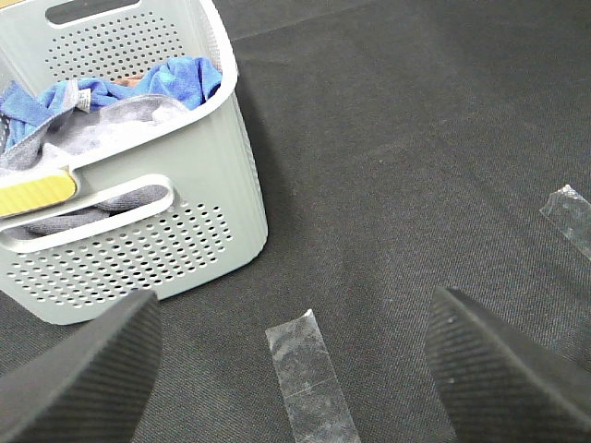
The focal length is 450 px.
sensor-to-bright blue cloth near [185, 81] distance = 51 cm.
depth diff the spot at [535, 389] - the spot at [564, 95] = -46 cm.
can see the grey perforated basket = Yes.
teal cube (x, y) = Not visible.
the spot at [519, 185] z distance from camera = 46 cm.
